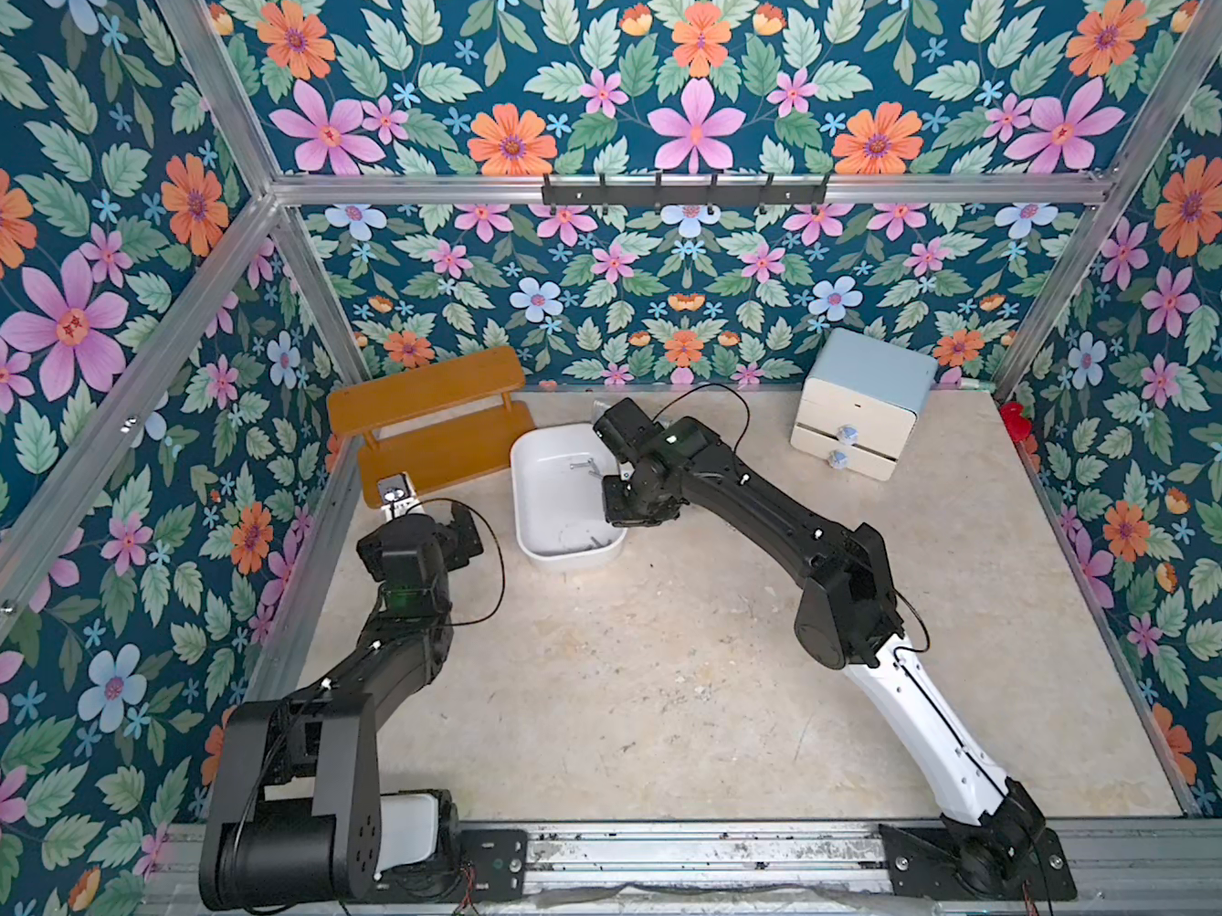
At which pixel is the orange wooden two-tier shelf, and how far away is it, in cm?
(444, 422), 117.5 cm
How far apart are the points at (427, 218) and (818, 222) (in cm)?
59.0
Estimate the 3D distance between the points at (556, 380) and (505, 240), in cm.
29.4
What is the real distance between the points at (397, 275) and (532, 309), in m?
0.22
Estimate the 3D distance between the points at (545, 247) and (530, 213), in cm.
6.1
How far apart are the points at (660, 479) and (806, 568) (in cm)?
18.9
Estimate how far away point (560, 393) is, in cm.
123.7
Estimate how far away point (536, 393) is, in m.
1.23
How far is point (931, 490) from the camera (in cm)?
109.7
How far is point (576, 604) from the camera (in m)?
0.96
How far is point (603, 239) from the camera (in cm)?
103.4
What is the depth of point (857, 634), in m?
0.64
